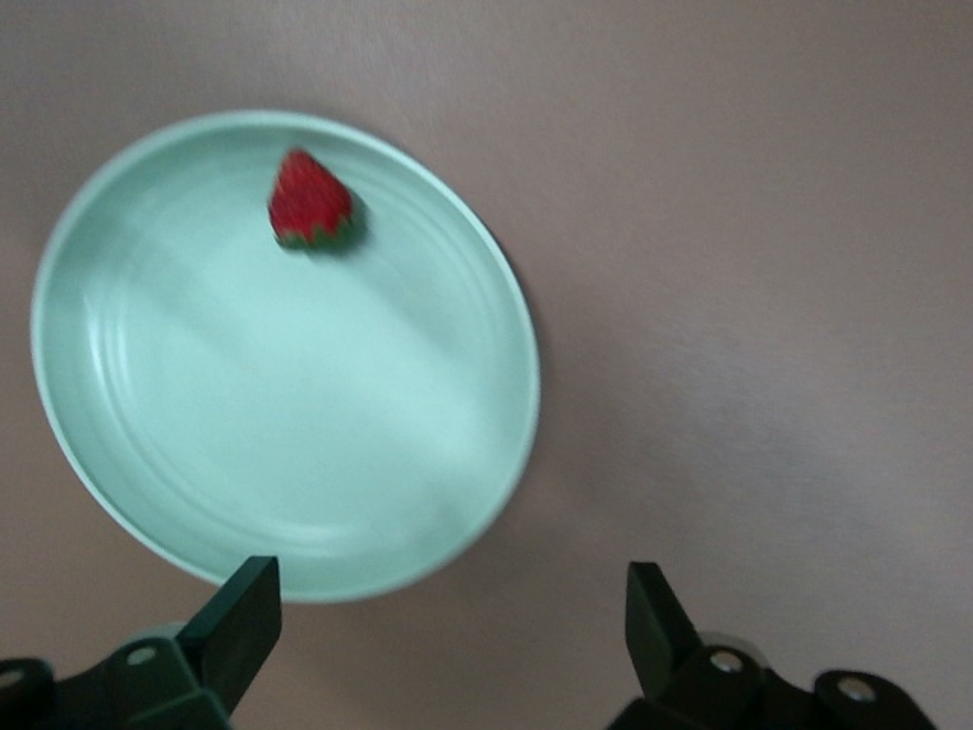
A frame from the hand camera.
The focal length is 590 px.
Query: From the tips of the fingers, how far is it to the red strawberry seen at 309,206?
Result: About 14.1cm
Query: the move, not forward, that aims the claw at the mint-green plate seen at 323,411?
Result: Left: 6.3cm; up: 3.7cm
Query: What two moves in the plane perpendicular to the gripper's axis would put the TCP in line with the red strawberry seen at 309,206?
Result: Left: 5.5cm; up: 11.7cm
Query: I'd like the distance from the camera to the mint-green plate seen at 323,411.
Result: About 25.5cm
